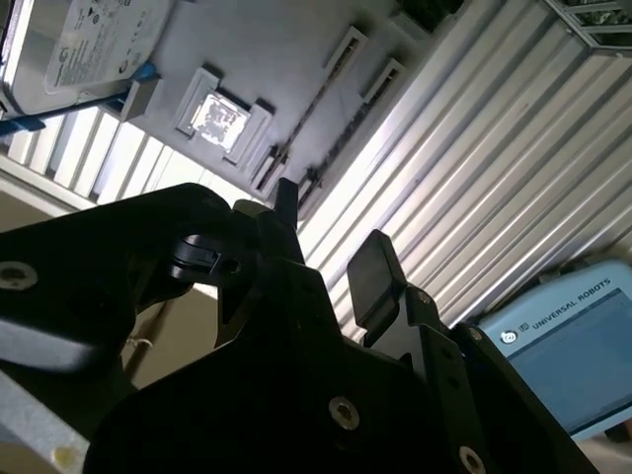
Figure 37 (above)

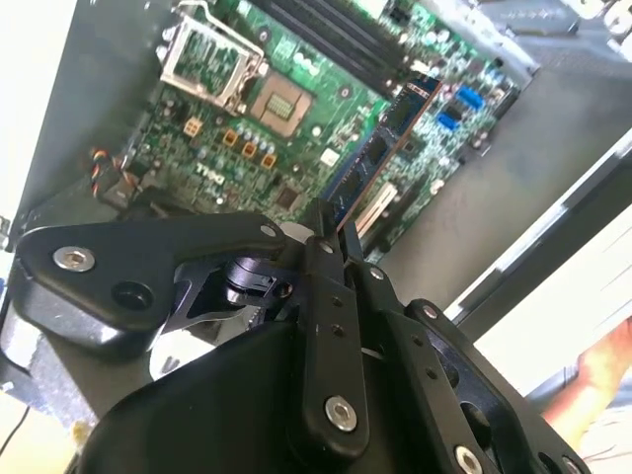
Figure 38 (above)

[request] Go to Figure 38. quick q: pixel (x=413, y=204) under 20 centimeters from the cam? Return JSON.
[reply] {"value": false}
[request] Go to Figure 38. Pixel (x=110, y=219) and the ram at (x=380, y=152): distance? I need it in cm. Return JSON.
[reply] {"value_cm": 22.8}
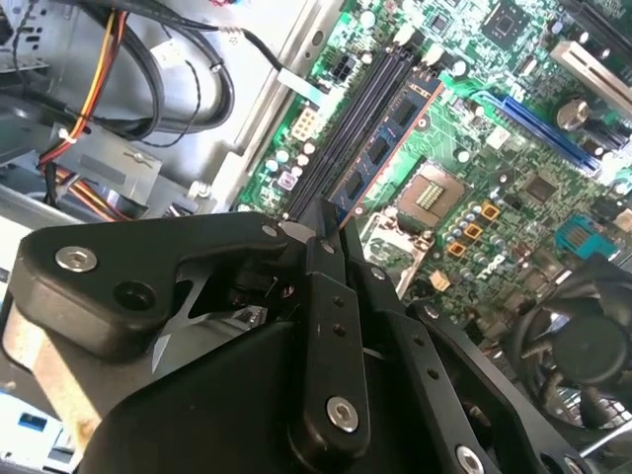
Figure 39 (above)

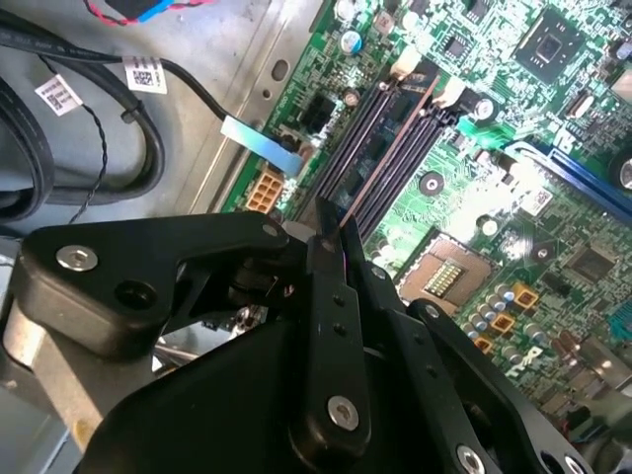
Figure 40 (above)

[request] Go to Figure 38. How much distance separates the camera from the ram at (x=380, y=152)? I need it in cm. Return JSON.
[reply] {"value_cm": 14.1}
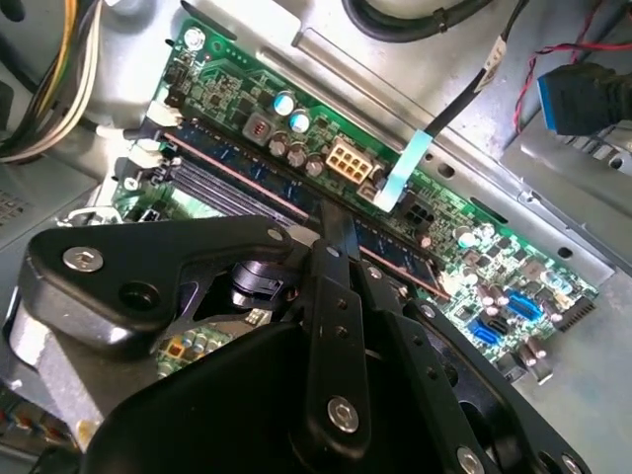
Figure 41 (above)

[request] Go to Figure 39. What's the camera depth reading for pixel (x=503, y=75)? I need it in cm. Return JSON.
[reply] {"value_cm": 24.6}
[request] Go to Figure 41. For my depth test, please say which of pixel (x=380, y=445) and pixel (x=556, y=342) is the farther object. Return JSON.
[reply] {"value": "pixel (x=556, y=342)"}
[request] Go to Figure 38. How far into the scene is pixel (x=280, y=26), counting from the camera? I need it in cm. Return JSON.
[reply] {"value_cm": 28.8}
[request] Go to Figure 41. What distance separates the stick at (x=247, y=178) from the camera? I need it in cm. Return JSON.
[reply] {"value_cm": 15.4}
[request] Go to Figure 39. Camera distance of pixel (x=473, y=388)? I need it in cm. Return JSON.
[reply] {"value_cm": 9.5}
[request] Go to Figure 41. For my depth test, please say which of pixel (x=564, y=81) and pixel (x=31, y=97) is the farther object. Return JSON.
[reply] {"value": "pixel (x=31, y=97)"}
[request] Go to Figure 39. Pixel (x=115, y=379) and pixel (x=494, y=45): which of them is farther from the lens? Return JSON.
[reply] {"value": "pixel (x=494, y=45)"}
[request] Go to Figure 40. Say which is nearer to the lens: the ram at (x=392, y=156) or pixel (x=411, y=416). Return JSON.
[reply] {"value": "pixel (x=411, y=416)"}
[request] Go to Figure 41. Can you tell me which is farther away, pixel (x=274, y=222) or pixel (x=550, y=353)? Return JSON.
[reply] {"value": "pixel (x=550, y=353)"}
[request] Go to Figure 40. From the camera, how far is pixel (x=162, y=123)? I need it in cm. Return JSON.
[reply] {"value_cm": 17.9}
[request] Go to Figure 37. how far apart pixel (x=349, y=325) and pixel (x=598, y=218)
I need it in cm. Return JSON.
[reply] {"value_cm": 26.4}
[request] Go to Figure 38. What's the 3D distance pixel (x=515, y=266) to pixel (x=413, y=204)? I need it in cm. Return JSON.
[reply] {"value_cm": 15.7}
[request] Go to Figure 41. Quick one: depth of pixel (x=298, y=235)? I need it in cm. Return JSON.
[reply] {"value_cm": 13.0}
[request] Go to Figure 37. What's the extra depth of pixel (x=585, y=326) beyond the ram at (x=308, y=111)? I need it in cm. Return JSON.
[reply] {"value_cm": 7.3}
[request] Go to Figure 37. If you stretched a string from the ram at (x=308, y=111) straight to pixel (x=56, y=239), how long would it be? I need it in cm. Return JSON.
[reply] {"value_cm": 26.0}
